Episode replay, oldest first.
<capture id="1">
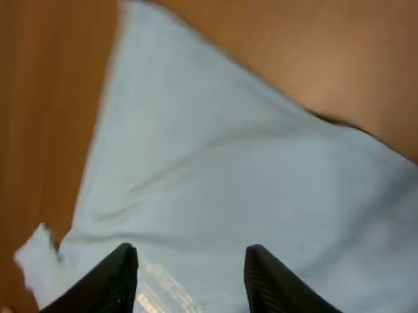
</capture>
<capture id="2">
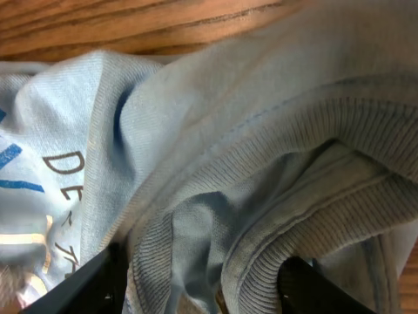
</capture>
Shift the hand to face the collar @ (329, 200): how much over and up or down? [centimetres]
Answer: 3.8 cm to the right, then 2.6 cm up
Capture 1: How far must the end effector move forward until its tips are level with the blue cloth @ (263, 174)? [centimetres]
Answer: 13.6 cm
